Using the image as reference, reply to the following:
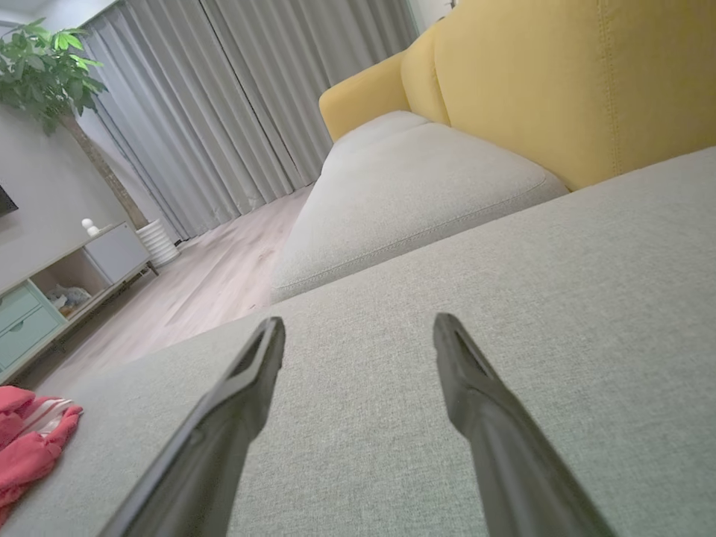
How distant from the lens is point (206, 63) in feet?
11.097

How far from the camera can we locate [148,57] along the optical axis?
11.036 feet

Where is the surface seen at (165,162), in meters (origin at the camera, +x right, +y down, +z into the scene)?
(-1.919, -1.060, 3.730)

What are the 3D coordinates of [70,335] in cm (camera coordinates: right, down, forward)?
(-205.6, 47.4, 253.9)

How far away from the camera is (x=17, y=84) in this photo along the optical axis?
2568 millimetres

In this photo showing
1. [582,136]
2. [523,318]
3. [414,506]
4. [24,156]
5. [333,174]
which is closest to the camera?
[414,506]

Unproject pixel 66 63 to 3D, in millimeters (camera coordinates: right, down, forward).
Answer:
(-2120, -1497, 2682)

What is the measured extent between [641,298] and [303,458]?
0.239 meters

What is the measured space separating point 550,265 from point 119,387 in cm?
51.1

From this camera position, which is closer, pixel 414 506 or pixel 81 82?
pixel 414 506

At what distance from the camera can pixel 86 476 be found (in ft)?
1.010

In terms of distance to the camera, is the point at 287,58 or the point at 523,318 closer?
the point at 523,318

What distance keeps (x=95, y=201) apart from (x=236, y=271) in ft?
6.123

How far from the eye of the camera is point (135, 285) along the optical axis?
10.023 ft

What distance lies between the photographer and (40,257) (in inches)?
96.67

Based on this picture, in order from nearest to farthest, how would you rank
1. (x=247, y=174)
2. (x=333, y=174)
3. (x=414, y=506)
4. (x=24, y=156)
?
1. (x=414, y=506)
2. (x=333, y=174)
3. (x=24, y=156)
4. (x=247, y=174)

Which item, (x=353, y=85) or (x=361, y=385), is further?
(x=353, y=85)

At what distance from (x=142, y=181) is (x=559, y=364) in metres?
4.382

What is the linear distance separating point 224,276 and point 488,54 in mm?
1805

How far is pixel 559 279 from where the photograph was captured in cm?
27.9

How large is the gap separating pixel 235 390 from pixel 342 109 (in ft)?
9.563

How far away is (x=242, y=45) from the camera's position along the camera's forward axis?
333.2cm

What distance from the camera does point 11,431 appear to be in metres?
0.354
